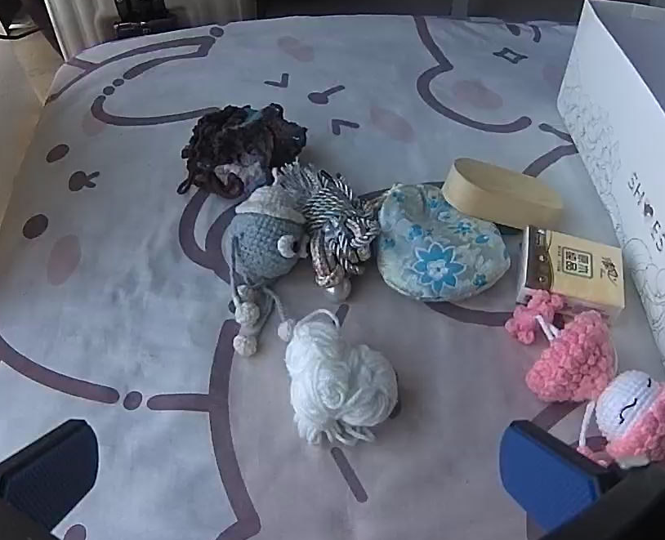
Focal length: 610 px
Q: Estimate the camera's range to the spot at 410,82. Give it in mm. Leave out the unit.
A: 550
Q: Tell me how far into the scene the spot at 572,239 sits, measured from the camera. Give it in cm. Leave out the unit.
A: 40
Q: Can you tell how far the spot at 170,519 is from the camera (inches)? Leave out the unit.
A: 12
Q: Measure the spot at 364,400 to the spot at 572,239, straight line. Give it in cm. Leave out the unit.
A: 19
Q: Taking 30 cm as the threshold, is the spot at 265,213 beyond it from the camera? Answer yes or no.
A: Yes.
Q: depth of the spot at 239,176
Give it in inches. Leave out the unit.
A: 17
